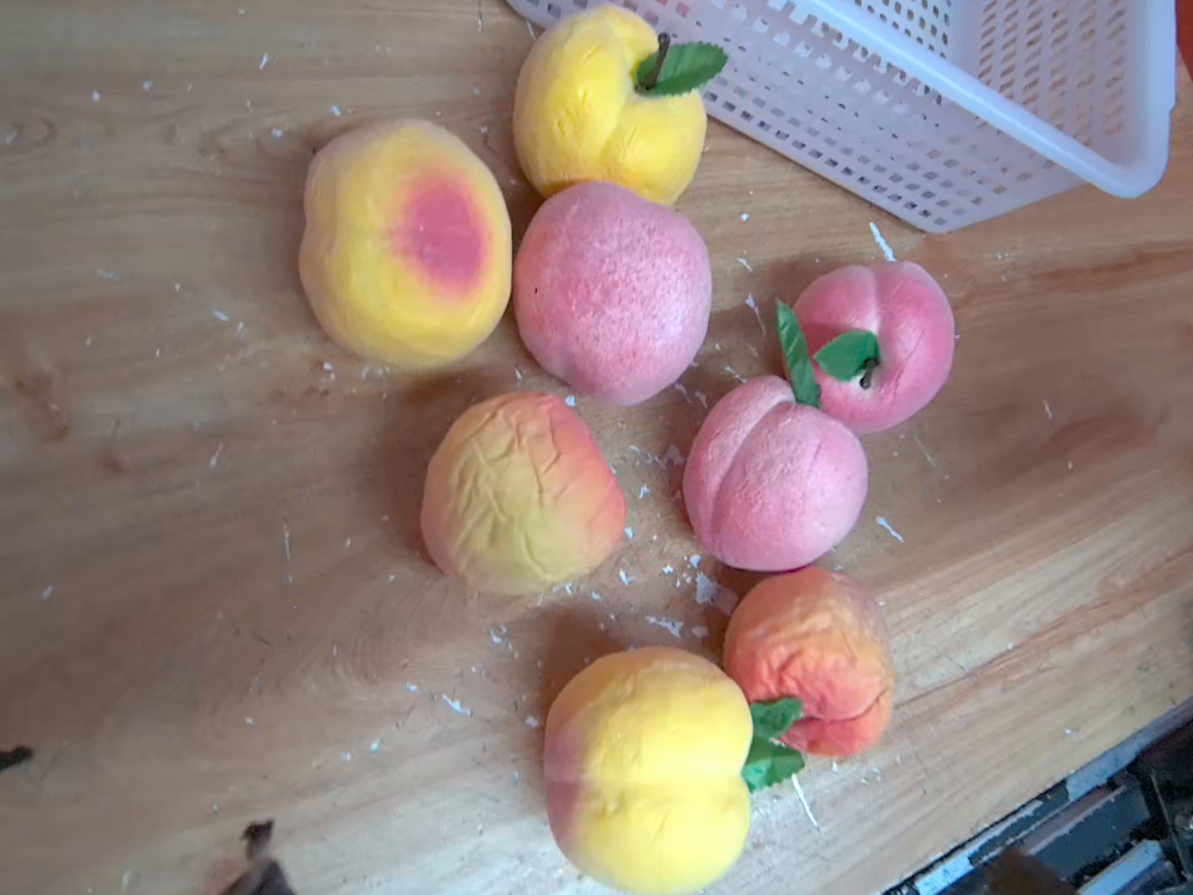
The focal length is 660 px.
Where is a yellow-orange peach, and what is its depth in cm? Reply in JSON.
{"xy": [808, 639], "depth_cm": 24.5}
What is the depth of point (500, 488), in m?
0.215
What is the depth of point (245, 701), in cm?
23.6
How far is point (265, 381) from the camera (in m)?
0.257
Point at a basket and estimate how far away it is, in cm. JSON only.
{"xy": [959, 80], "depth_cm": 26.6}
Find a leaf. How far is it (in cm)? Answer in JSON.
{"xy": [795, 351], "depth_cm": 26.4}
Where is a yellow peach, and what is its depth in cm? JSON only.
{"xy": [407, 220], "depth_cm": 21.1}
